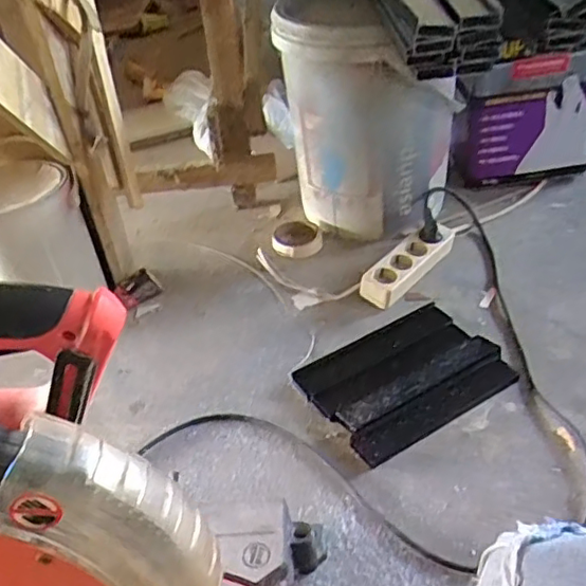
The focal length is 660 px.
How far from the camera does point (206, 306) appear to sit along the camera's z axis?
1.08 metres

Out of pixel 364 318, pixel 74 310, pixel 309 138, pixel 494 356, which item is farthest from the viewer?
pixel 309 138

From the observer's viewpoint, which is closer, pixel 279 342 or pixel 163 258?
pixel 279 342

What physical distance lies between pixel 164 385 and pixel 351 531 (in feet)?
1.14

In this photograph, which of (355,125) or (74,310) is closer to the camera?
(74,310)

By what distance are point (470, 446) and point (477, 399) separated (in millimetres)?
79

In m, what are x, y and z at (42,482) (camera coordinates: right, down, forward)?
(-0.116, 0.088, 0.301)

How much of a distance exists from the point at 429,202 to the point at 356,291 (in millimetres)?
229

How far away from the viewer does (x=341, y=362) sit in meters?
0.89

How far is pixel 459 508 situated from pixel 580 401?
22.5 cm

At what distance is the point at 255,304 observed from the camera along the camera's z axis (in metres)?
1.04

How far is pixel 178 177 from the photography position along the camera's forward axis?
4.010 feet

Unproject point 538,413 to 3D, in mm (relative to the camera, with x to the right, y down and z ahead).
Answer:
(310, 152, 832)

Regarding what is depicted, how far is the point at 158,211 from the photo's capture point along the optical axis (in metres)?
1.22

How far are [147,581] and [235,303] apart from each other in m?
0.73

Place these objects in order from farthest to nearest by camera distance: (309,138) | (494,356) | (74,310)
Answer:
1. (309,138)
2. (494,356)
3. (74,310)

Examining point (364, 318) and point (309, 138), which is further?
point (309, 138)

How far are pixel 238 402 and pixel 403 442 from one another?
0.23 metres

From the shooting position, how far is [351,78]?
0.99 meters

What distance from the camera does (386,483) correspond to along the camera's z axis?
2.500 feet

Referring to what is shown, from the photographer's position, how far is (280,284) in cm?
111.1

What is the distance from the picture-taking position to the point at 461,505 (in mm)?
732

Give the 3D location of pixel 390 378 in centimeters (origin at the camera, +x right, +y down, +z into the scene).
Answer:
(12.9, 11.3, 87.1)
